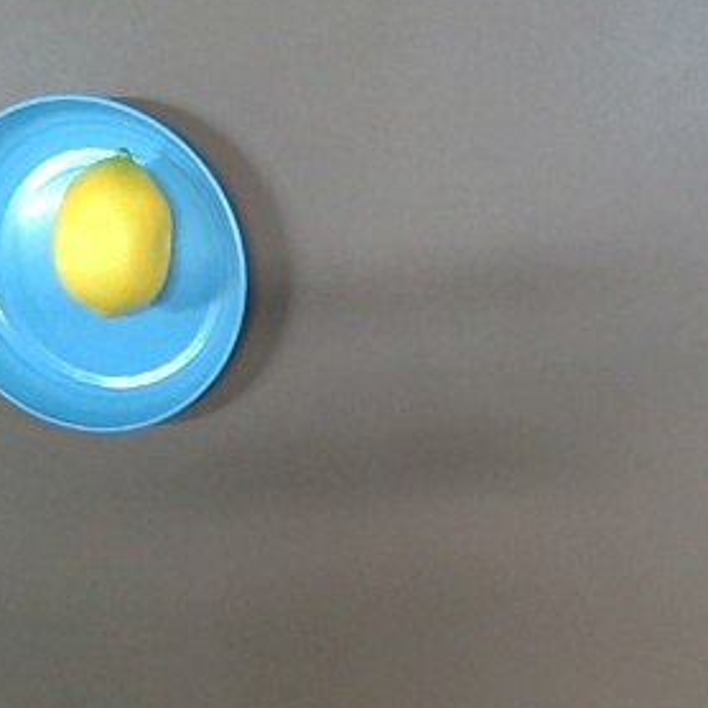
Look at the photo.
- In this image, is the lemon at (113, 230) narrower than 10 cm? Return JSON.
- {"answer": true}
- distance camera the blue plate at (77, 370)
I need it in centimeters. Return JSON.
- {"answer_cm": 61.0}
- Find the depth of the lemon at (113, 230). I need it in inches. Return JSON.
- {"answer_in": 20.7}
